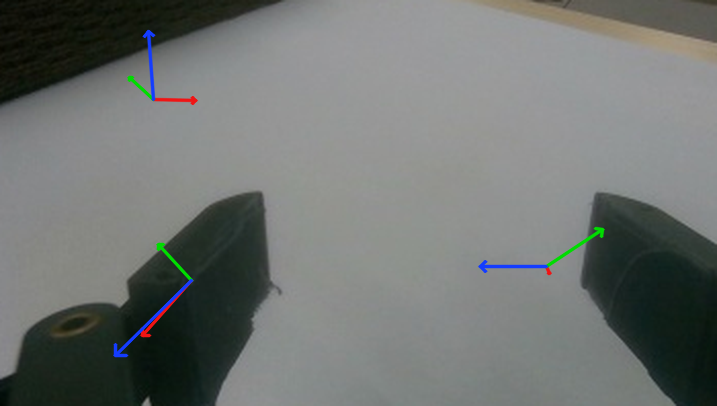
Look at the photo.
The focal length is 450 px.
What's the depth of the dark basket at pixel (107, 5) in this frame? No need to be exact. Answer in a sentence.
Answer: From the lens, the dark basket at pixel (107, 5) is about 360 mm away.
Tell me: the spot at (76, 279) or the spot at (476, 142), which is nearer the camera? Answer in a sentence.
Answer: Of the spot at (76, 279) and the spot at (476, 142), nearest the camera position is the spot at (76, 279).
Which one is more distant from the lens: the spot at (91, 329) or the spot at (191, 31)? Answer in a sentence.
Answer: Of the spot at (91, 329) and the spot at (191, 31), the one farther from the camera is the spot at (191, 31).
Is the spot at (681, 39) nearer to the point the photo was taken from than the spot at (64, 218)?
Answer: No
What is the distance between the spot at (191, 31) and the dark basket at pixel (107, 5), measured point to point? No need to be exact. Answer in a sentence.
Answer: distance from the spot at (191, 31) to the dark basket at pixel (107, 5) is roughly 73 mm
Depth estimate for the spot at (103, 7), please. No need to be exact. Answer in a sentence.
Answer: The distance between the camera and the spot at (103, 7) comes out to 359 mm.
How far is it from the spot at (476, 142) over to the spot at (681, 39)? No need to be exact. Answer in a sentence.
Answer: The Euclidean distance from the spot at (476, 142) to the spot at (681, 39) measures 311 mm.
